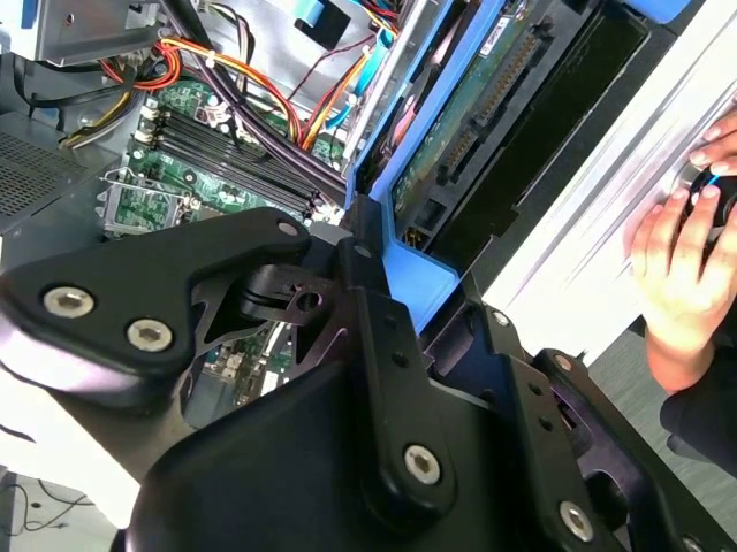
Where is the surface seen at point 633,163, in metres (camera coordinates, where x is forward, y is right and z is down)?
(0.401, 0.237, -0.097)

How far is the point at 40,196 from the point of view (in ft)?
0.97

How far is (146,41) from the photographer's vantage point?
30.2 cm

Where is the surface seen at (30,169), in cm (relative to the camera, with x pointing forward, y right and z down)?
(31.4, -23.5, -7.2)

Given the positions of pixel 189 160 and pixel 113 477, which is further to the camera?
pixel 189 160

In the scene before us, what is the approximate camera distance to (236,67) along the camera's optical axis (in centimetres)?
26.5

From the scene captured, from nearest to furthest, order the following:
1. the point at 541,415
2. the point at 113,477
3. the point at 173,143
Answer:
the point at 113,477, the point at 541,415, the point at 173,143

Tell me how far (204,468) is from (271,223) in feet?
0.20

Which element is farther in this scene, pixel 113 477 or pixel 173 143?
pixel 173 143

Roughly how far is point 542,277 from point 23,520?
2.32 metres

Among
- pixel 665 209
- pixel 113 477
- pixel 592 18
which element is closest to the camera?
pixel 113 477

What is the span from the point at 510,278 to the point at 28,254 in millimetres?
403

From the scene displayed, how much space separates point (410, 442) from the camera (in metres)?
0.07

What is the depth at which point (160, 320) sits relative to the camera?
6.9 centimetres

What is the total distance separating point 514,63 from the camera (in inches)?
4.58

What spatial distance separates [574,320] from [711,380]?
0.21 metres

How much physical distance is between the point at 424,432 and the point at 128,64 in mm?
343

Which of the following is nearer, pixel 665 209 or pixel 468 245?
pixel 468 245

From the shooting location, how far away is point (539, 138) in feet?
0.40

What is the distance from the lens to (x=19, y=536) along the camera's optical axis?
1834 mm

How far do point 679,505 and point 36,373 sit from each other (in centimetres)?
11.0

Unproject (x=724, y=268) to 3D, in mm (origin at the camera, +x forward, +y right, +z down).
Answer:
(379, 301, -4)

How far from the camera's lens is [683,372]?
0.52 meters
